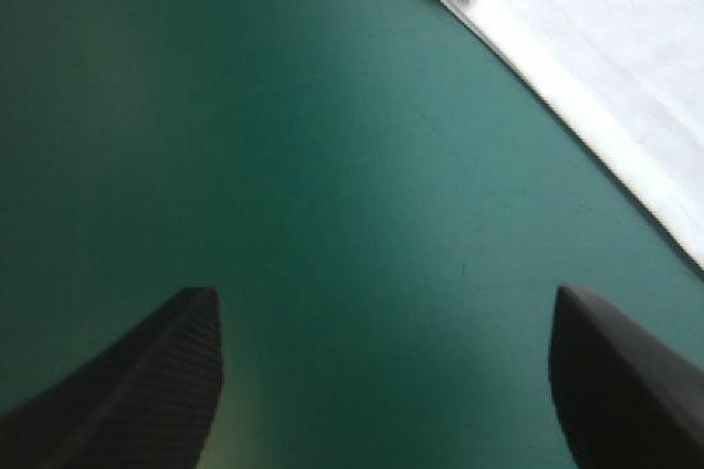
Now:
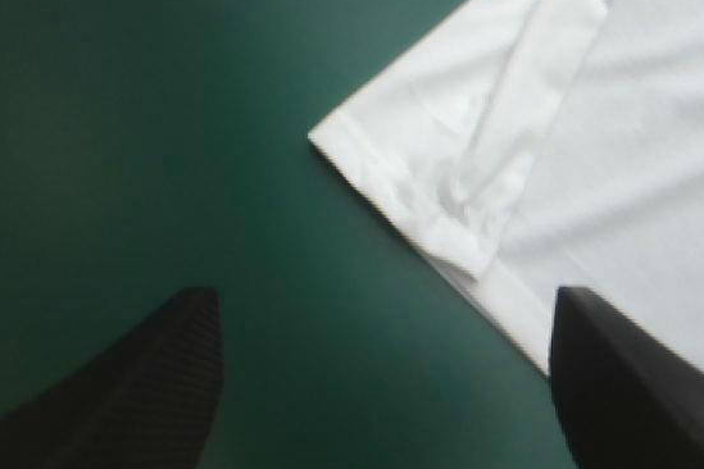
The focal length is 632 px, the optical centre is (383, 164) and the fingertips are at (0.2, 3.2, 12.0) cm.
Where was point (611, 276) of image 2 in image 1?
[578, 8]
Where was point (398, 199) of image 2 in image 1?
out of view
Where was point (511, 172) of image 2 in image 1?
out of view
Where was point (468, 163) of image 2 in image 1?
out of view
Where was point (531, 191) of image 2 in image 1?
out of view
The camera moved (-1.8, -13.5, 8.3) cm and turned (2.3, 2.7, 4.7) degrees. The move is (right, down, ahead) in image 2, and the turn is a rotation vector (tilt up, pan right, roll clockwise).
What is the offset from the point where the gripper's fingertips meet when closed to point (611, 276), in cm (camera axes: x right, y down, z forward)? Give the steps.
In image 1: (578, 8)
Lens distortion: small
Corrected for the turn = (578, 8) rotated by (-2.3, -2.7, -4.7) degrees = (532, 23)
Shift in y = 23 − 276 = -253 px
Pixels from centre = 23 − 164 = -141 px
Depth = (focal length × move down − pixels from centre × move ahead) ÷ shift = (632 × (-13.5) − (-141) × 8.3) ÷ (-253) = (-8532 − (-1170.3)) ÷ (-253) = -7361.7 ÷ (-253) = 29.1 cm
Right of the camera = (x − centre x) × depth ÷ focal length = (611 − 383) × 29.1 ÷ 632 = 10.5 cm
Down from the camera = (y − centre y) × depth ÷ focal length = (276 − 164) × 29.1 ÷ 632 = 5.2 cm
Offset = (right, down, depth) − fingertips = (10.5, 5.2, 29.1) − (0.2, 3.2, 12.0) = (10.3, 2.0, 17.1) cm
Would closing now pinch that exact spot? no
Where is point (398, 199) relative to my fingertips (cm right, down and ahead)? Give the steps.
In image 1: out of view, so can't triangulate
Depth by eye ≈ 30.3 cm
Right of the camera = (x − centre x) × depth ÷ focal length = (398 − 383) × 30.3 ÷ 632 = 0.7 cm
Down from the camera = (y − centre y) × depth ÷ focal length = (199 − 164) × 30.3 ÷ 632 = 1.7 cm
Offset = (right, down, depth) − fingertips = (0.7, 1.7, 30.3) − (0.2, 3.2, 12.0) = (0.5, -1.5, 18.3) cm
Would closing now pinch that exact spot? no
